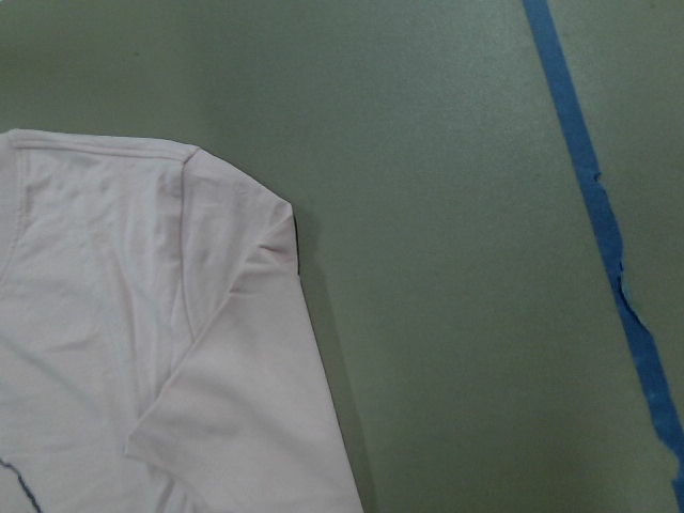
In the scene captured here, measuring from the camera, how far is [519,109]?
23.3cm

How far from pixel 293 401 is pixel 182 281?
90mm

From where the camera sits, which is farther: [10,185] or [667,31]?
[10,185]

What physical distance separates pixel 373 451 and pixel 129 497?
0.140 m

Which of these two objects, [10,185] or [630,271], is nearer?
[630,271]

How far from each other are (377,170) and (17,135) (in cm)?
23.6

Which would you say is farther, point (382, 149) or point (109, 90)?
point (109, 90)

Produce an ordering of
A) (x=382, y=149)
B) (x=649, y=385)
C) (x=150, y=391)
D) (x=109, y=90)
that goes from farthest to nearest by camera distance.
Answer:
(x=109, y=90), (x=150, y=391), (x=382, y=149), (x=649, y=385)

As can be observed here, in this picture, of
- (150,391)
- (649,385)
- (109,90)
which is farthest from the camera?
(109,90)

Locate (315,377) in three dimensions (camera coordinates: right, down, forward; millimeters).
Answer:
(-14, 61, 244)

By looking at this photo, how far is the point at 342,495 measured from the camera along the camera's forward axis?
9.32 inches

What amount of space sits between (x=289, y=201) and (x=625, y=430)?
18.8 centimetres

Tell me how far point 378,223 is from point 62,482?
23.3 cm

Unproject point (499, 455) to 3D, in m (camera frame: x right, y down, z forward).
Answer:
(0.070, 0.090, 0.220)

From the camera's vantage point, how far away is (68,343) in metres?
0.289

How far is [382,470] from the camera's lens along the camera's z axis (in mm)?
234

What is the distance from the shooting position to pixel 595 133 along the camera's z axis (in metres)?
0.223

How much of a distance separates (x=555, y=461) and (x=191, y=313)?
0.192m

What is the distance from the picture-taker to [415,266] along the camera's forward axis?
0.786 feet

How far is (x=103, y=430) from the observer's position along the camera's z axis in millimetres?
277

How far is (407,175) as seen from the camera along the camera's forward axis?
0.245m

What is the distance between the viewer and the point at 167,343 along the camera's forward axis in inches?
10.68

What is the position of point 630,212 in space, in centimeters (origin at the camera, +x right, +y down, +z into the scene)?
(12.5, -1.9, 21.6)
